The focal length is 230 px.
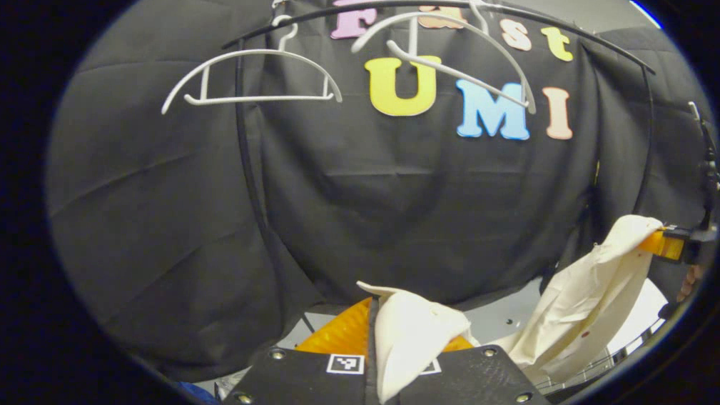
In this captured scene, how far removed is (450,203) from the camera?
2.861 feet

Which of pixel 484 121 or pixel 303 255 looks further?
pixel 303 255

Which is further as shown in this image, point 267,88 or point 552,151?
point 267,88

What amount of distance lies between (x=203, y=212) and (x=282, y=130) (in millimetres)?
509

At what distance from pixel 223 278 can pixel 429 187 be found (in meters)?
0.987

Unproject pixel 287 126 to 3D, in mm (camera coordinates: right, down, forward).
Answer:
(-313, -359, 883)

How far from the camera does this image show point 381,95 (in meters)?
0.795

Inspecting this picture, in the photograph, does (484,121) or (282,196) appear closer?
(484,121)

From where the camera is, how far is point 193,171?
0.676 metres

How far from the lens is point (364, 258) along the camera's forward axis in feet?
3.439

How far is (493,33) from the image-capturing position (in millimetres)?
556

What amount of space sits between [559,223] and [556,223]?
0.080ft

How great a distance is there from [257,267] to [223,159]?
59.1 cm

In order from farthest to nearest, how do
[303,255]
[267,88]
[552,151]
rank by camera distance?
[303,255] → [267,88] → [552,151]

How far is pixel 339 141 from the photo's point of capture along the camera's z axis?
87.0 centimetres

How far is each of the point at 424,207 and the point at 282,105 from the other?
0.775 meters

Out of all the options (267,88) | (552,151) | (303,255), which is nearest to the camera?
(552,151)

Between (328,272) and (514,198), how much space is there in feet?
3.209

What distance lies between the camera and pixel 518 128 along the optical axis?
0.709m

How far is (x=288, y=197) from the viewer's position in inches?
39.14

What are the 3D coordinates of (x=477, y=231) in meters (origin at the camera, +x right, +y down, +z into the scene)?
(0.508, 0.151, 0.900)

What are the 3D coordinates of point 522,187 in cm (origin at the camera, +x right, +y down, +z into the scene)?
(69.5, -6.1, 79.8)

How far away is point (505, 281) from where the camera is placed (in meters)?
1.025
